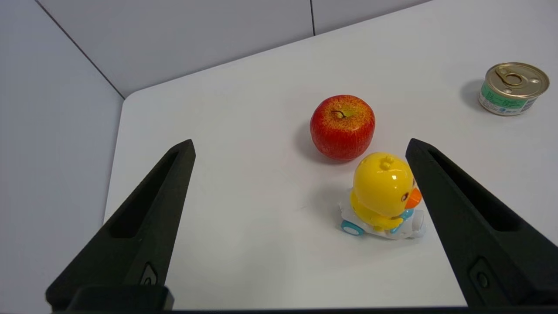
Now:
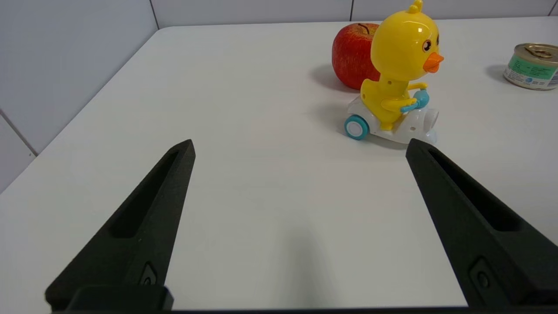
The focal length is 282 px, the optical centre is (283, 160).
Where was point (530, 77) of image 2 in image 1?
[503, 108]
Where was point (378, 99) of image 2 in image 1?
[368, 216]
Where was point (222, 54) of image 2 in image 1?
[200, 128]
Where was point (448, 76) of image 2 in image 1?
[425, 112]
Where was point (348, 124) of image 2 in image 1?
[345, 227]
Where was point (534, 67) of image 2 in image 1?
[506, 100]
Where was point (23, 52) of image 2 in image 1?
[37, 251]
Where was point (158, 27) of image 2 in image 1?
[122, 96]
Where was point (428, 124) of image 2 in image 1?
[416, 228]
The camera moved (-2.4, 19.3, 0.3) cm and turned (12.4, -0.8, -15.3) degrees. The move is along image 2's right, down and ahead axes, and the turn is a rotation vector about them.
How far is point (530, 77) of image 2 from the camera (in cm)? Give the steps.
Match in image 1: (503, 108)
Lens distortion: small
Without the rotation = (503, 108) rotated by (-12.4, 0.8, 15.3) degrees = (509, 230)
Parallax in y = 230 − 77 = 153 px
Pixels from centre = 230 − 160 = 70 px
Depth = (focal length × move down − pixels from centre × move ahead) / parallax = (282 × 19.3 − 70 × 0.3) / 153 = (5442.6 − 21) / 153 = 5421.6 / 153 = 35.4 cm
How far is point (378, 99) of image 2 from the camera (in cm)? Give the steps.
Match in image 1: (368, 216)
Lens distortion: small
Without the rotation = (368, 216) rotated by (-12.4, 0.8, 15.3) degrees = (351, 307)
Parallax in y = 307 − 99 = 208 px
Pixels from centre = 307 − 160 = 147 px
Depth = (focal length × move down − pixels from centre × move ahead) / parallax = (282 × 19.3 − 147 × 0.3) / 208 = (5442.6 − 44.1) / 208 = 5398.5 / 208 = 26.0 cm
